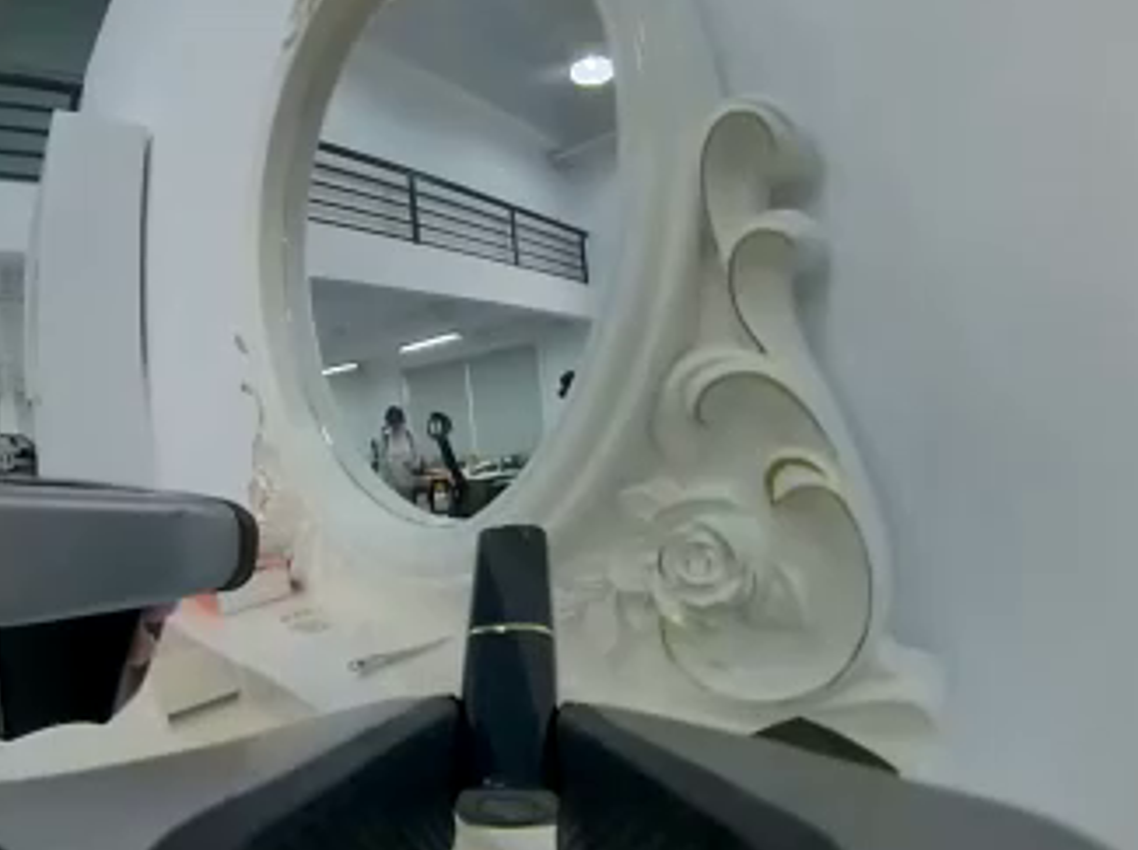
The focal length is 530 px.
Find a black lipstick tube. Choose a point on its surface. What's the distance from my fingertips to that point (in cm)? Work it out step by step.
Where the fingertips would meet: at (487, 676), depth ~ 10.7 cm
Black lipstick tube: at (509, 652), depth ~ 11.3 cm
Ahead = object depth - fingertip depth = 11.3 - 10.7 = 0.6 cm
Right of the fingertips ~ 0.5 cm
Down from the fingertips ~ -0.3 cm
Distance = sqrt(ahead**2 + right**2 + down**2) = sqrt(0.6**2 + 0.5**2 + (-0.3)**2) = 0.8 cm
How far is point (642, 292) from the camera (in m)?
0.26
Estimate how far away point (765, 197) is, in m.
0.23
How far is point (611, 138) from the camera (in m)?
0.30
